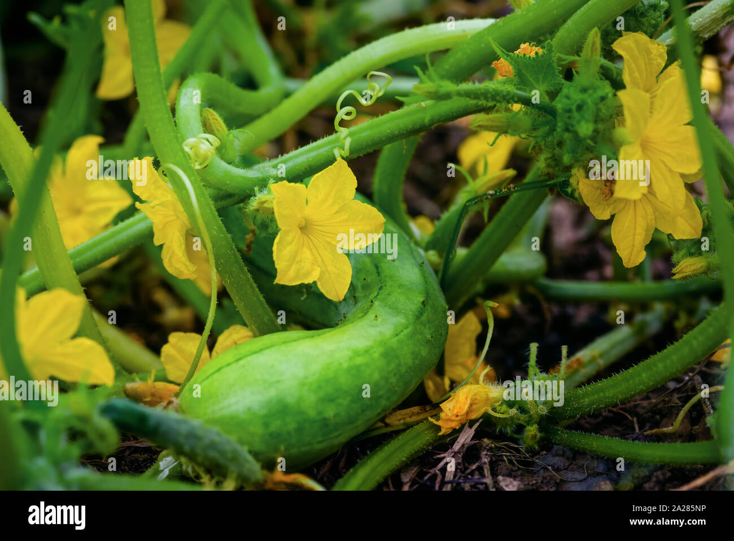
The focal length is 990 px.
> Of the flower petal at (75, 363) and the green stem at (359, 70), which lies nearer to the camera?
The flower petal
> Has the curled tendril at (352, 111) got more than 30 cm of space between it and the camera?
Yes
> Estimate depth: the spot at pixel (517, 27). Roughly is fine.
39 cm
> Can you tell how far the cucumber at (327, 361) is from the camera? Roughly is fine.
36 cm
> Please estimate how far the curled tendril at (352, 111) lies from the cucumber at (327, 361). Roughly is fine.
11 cm
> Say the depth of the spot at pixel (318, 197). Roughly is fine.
37 cm
